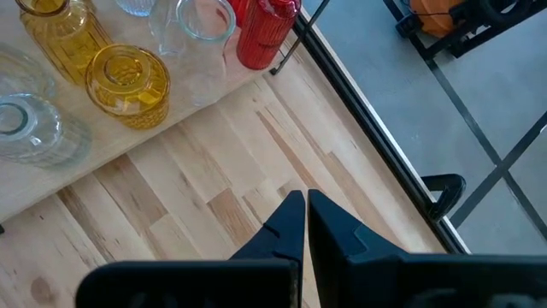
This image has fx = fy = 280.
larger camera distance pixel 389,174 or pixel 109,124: pixel 389,174
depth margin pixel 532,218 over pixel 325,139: 134.2 centimetres
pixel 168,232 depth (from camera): 35.8 centimetres
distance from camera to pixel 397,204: 46.9 centimetres
